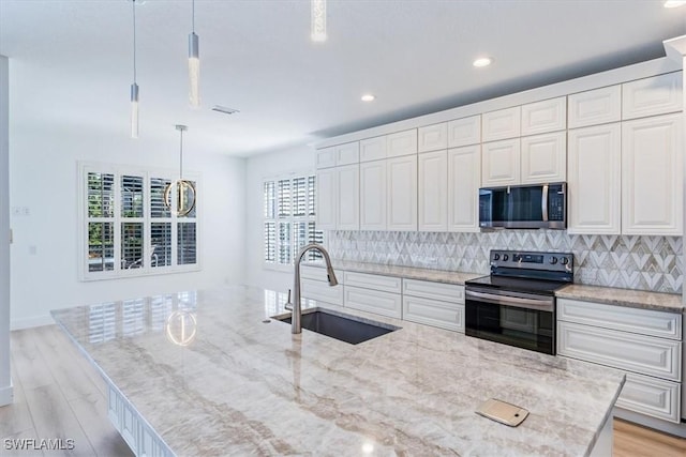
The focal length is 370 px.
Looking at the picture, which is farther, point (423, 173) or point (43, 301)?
point (43, 301)

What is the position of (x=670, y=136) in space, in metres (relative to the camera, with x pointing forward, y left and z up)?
(2.56, -2.25, 0.63)

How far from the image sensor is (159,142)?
5.92 meters

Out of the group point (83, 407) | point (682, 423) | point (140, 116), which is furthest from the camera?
point (140, 116)

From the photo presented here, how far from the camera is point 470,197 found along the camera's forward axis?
143 inches

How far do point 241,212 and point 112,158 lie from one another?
2335 millimetres

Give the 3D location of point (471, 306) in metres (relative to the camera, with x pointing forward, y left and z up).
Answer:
(3.27, -1.13, -0.69)

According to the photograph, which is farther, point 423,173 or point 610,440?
point 423,173

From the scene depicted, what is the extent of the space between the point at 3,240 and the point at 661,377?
15.9 feet

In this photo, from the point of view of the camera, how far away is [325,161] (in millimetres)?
5051

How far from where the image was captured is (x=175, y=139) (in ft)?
18.6

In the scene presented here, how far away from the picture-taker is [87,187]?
5.38 m

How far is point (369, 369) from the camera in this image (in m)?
1.35

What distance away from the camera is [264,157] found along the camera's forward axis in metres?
6.75

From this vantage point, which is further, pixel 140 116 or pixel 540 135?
pixel 140 116

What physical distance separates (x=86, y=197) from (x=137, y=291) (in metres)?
1.59

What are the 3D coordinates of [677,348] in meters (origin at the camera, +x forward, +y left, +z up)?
(2.38, -2.15, -0.77)

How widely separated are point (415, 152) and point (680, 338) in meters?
2.65

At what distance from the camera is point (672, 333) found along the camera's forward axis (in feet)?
7.86

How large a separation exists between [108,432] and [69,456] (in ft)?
0.85

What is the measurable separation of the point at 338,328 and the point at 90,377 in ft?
9.01

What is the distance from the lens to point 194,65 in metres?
1.51

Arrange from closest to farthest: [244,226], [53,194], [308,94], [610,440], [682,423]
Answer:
1. [610,440]
2. [682,423]
3. [308,94]
4. [53,194]
5. [244,226]
